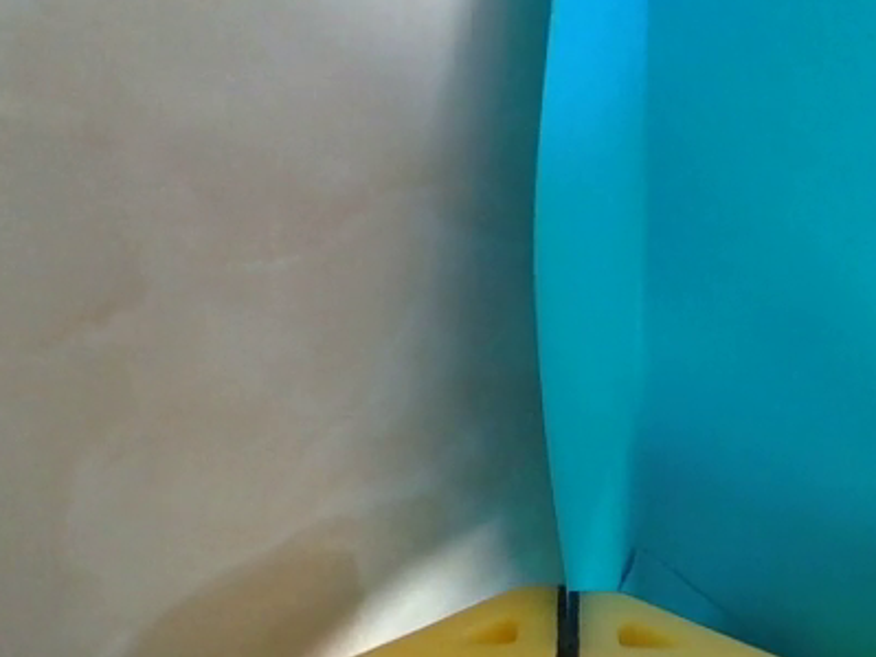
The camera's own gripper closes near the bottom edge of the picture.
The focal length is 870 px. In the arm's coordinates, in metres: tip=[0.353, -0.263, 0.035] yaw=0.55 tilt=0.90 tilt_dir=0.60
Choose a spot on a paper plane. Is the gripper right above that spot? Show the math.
Paper plane: at (863, 266)
Spot straight below the gripper: (448, 560)
Gap right in the picture ≈ 0.035 m
Gap up in the picture ≈ 0.035 m
Picture right, in the arm's axes = (cos(yaw), sin(yaw)) = (cos(0.55), sin(0.55)) = (0.853, 0.523)
Picture up, in the arm's axes = (-sin(yaw), cos(yaw)) = (-0.523, 0.853)
Move = gap right * picture right + gap up * picture up = 0.035 * (0.853, 0.523) + 0.035 * (-0.523, 0.853) = (0.012, 0.048) m
New position = tip + move = (0.353, -0.263) + (0.012, 0.048) = (0.365, -0.215) m
Distance to move = sqrt(0.012^2 + 0.048^2) = 0.049 m
Lined up (within 0.02 m)? 0.049 >= 0.02, so no
